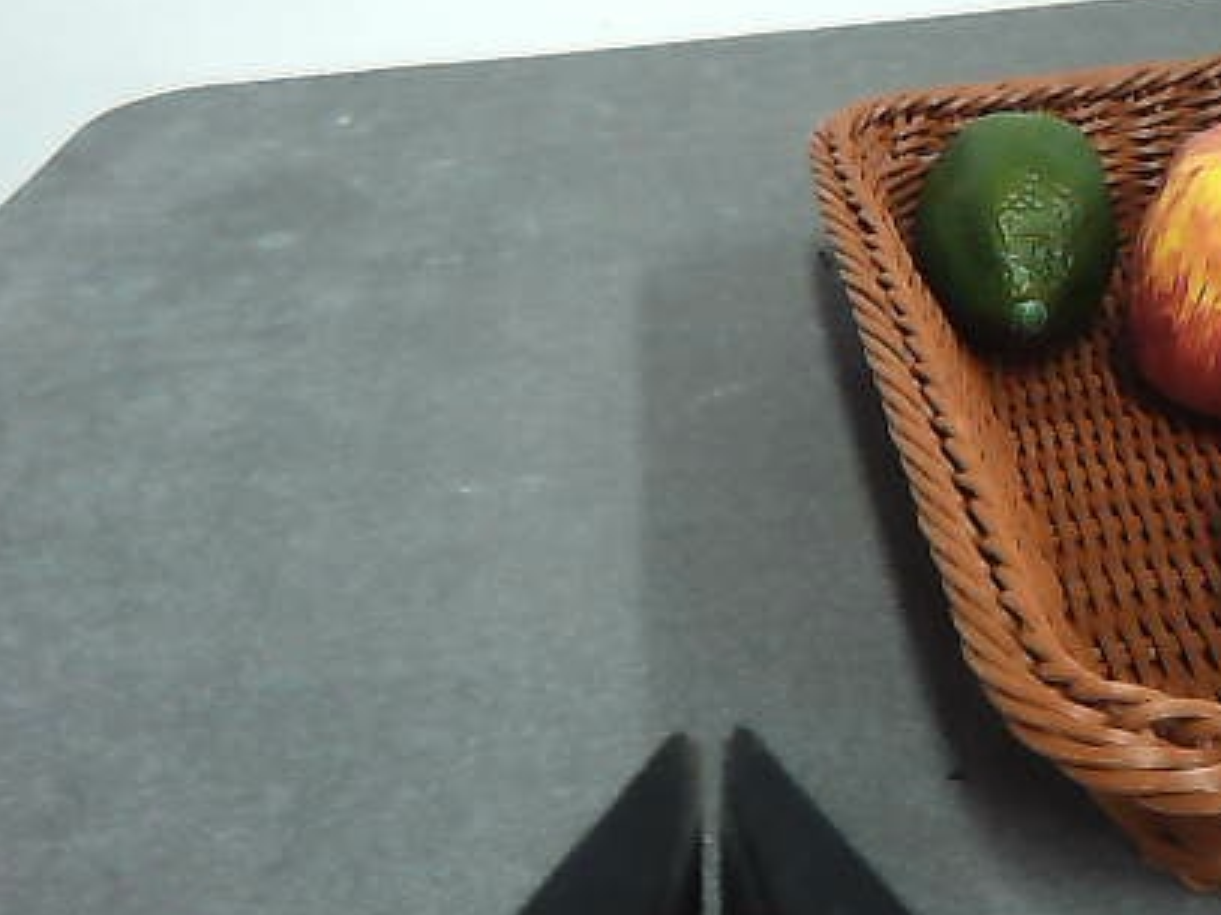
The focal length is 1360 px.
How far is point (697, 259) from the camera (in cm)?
48.6
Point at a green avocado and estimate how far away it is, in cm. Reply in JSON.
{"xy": [1012, 217], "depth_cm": 36.1}
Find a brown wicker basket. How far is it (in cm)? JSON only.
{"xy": [1072, 502], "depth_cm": 32.9}
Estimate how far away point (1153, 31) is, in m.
0.665
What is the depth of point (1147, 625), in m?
0.292
